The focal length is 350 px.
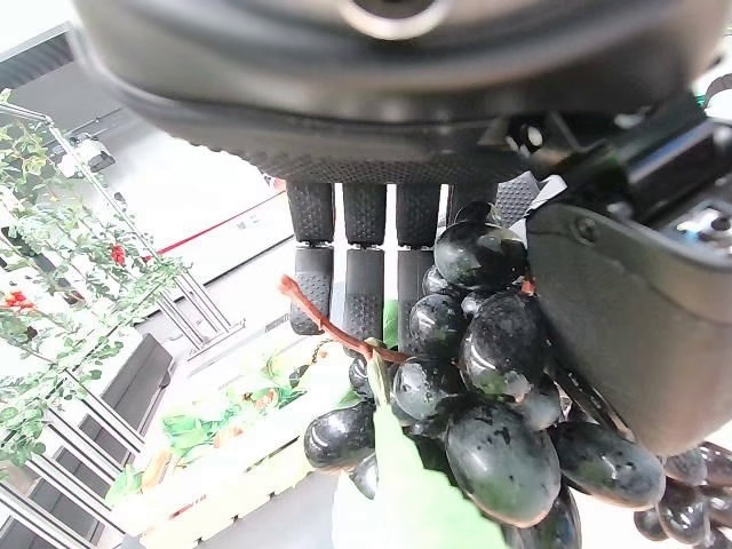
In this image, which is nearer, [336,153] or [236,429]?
[336,153]

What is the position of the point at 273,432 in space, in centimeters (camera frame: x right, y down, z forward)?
(-17.9, 24.4, 57.6)

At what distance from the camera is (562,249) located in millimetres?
69

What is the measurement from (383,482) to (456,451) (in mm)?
22

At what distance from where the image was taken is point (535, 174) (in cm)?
6.9

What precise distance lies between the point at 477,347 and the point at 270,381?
778mm

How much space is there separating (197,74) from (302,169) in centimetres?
3.4

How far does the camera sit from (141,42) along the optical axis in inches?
2.00

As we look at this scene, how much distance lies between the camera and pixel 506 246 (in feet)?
0.313

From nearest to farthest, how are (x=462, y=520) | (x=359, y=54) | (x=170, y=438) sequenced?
1. (x=359, y=54)
2. (x=462, y=520)
3. (x=170, y=438)

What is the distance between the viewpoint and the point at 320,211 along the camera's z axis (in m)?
0.129

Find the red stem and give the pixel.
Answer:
[332,329]

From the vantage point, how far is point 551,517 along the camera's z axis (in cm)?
9.1

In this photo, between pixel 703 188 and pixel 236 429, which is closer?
pixel 703 188

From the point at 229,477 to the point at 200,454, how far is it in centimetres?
12.4

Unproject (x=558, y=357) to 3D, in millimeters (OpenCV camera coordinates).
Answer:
(42, 17, 84)

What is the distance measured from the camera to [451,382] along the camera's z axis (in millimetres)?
91

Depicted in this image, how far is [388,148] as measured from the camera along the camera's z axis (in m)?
0.065
